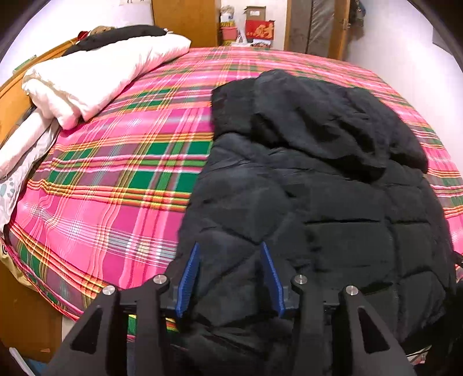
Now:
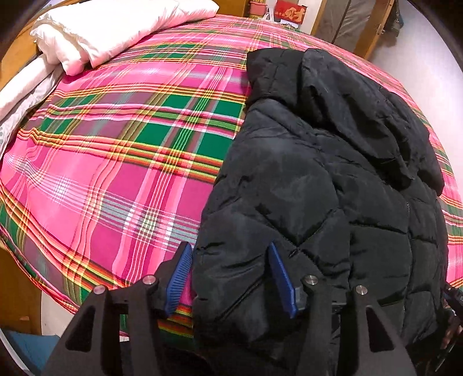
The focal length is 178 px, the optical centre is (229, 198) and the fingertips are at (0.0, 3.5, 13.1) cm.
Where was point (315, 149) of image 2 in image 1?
[267, 168]
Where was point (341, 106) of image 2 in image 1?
[293, 121]
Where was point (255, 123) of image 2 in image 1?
[215, 157]
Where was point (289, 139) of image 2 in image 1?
[244, 165]
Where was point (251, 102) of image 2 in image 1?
[215, 138]
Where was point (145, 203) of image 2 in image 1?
[140, 234]
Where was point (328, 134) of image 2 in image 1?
[282, 151]
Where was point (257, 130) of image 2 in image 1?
[216, 163]
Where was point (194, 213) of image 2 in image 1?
[175, 236]
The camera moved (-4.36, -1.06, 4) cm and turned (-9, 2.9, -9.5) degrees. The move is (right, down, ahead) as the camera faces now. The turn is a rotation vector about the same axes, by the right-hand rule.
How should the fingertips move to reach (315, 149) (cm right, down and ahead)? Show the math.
In image 1: (267, 168)
Lens distortion: too large to triangulate
Estimated depth ~ 15.3 cm
Right of the camera ~ 8.4 cm
Down from the camera ~ -4.7 cm
Offset = (right, down, depth) - fingertips = (8.4, -4.7, 15.3) - (0.0, 3.5, 13.1) = (8.4, -8.2, 2.2) cm
Between the fingers? no
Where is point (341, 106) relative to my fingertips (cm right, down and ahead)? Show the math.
In image 1: (293, 121)
Lens distortion: too large to triangulate
Estimated depth ~ 16.9 cm
Right of the camera ~ 14.3 cm
Down from the camera ~ -11.7 cm
Offset = (right, down, depth) - fingertips = (14.3, -11.7, 16.9) - (0.0, 3.5, 13.1) = (14.3, -15.2, 3.8) cm
Between the fingers? no
